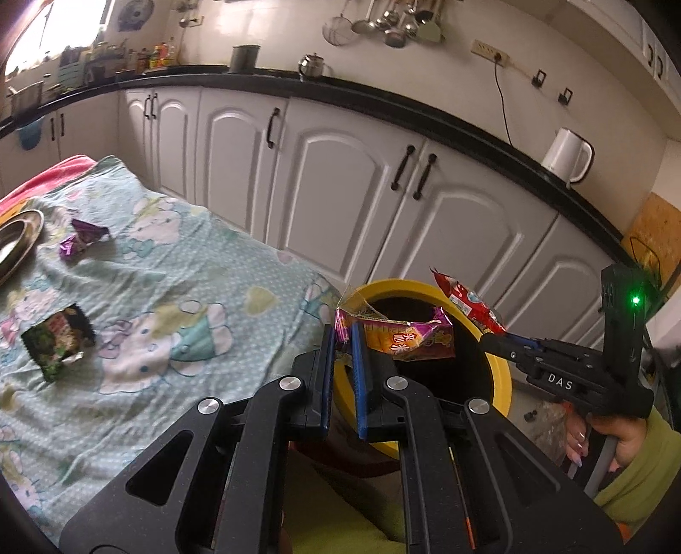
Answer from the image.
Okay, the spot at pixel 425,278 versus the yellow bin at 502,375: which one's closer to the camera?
The yellow bin at 502,375.
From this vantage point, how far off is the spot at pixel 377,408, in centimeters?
Approximately 7.0 centimeters.
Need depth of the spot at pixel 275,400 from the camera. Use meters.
Approximately 0.067 meters.
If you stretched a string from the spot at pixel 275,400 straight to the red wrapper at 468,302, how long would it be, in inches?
Approximately 8.3 inches.
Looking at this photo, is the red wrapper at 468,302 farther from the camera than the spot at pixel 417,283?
Nope.
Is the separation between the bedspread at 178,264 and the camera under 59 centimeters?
Yep.
